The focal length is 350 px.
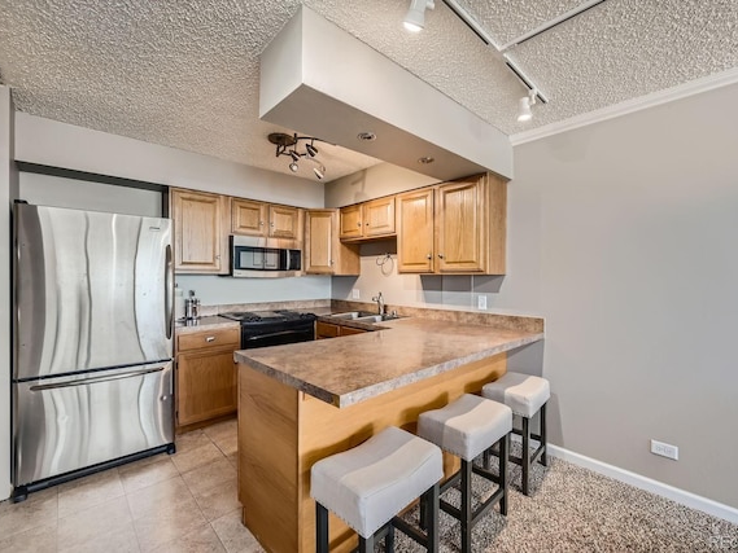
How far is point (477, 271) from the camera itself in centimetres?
278

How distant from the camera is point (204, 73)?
2073 millimetres

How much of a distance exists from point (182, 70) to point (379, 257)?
2.59 metres

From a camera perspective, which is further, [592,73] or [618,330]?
[618,330]

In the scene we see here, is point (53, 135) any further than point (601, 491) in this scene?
Yes

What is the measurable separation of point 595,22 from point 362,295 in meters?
3.29

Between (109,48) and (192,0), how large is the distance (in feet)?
2.33

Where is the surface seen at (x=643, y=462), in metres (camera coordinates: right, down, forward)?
(1.79, 1.22, 2.20)

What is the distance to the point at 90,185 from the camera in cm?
314

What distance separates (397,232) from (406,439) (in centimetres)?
221

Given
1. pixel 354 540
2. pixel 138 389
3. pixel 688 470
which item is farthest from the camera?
pixel 138 389

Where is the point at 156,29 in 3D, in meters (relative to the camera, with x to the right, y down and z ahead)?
(-1.03, -1.21, 1.71)

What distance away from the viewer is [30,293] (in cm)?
222

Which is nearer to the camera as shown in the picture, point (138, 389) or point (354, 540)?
point (354, 540)

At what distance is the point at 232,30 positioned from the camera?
1.69 metres

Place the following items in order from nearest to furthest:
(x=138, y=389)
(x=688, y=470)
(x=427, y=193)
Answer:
1. (x=688, y=470)
2. (x=138, y=389)
3. (x=427, y=193)

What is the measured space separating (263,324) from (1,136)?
7.29 ft

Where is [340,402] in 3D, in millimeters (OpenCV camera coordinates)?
(-103, 462, 1270)

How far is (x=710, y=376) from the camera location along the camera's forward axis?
199cm

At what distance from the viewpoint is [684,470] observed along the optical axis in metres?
2.05

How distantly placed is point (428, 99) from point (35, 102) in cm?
274

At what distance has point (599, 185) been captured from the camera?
7.88 ft

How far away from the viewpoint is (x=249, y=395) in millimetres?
1848
